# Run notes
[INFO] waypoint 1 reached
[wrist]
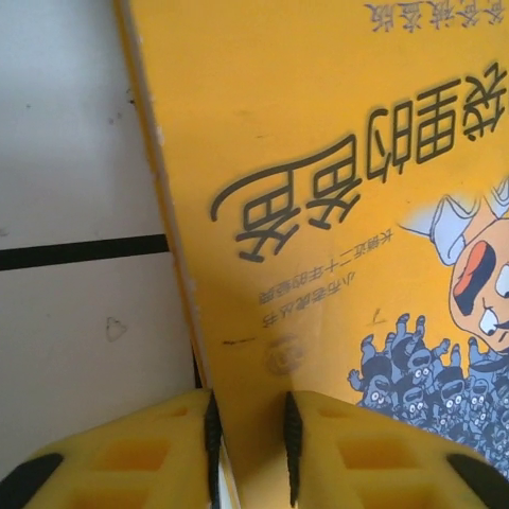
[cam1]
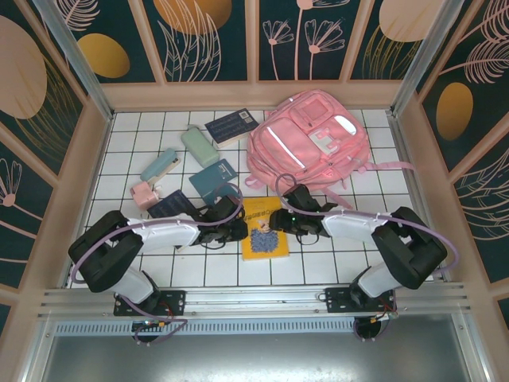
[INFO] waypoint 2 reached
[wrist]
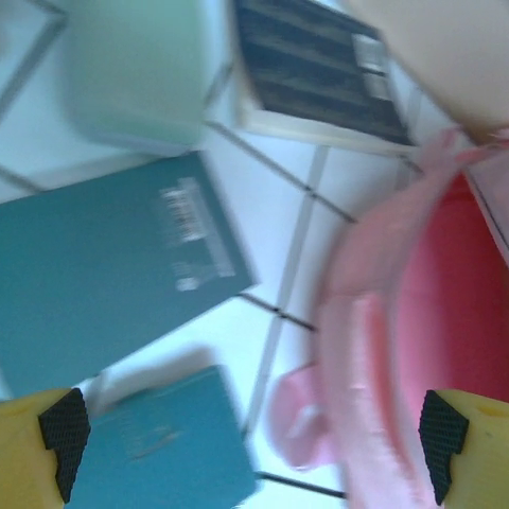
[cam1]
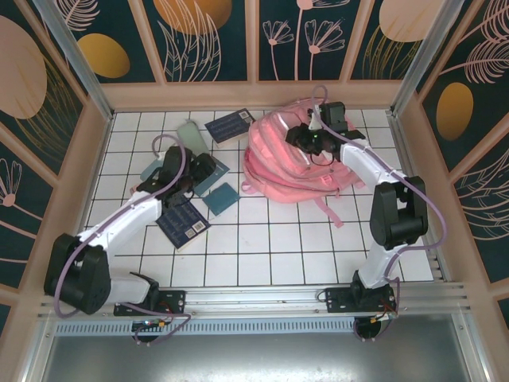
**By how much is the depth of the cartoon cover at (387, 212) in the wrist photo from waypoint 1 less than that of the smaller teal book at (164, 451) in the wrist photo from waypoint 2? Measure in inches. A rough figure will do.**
5 inches

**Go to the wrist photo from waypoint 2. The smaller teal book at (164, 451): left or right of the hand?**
Left

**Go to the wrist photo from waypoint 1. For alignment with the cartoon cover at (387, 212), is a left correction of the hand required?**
Nope

